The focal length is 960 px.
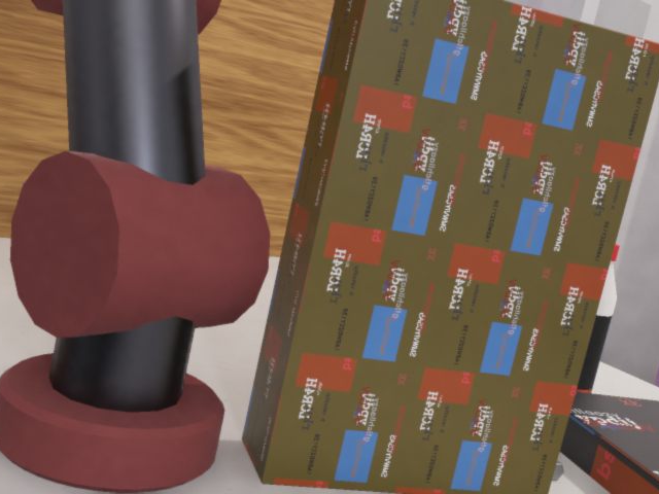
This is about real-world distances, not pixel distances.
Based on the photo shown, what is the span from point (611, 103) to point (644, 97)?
2.2 centimetres

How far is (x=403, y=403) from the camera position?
550mm

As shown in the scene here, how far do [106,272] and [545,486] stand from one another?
303 mm

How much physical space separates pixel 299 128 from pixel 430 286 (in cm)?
64.9

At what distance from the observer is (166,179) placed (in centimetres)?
49.8

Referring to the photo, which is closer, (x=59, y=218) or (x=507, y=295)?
(x=59, y=218)

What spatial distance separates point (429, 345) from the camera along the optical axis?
1.792 ft

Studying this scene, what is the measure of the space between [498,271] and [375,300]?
0.075m

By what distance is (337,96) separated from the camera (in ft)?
1.687

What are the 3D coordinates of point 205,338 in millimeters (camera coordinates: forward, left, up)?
(790, 101, -74)

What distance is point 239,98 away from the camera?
3.610 ft

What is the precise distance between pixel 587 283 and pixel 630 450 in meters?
0.142

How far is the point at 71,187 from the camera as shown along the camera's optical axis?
0.483 metres

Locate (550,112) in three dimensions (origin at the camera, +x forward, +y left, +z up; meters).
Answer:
(0.534, -0.124, 0.075)

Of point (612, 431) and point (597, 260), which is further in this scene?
point (612, 431)

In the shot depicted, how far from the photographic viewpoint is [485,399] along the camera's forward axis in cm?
56.4

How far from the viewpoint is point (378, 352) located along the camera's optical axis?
538mm

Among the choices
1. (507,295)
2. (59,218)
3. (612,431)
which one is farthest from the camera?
(612,431)

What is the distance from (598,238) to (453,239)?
0.093 m

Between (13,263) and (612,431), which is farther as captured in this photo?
(612,431)

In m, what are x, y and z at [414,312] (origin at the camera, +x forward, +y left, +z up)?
(0.539, -0.048, -0.037)

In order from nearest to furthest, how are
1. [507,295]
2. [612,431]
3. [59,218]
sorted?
[59,218]
[507,295]
[612,431]

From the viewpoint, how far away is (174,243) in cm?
48.3
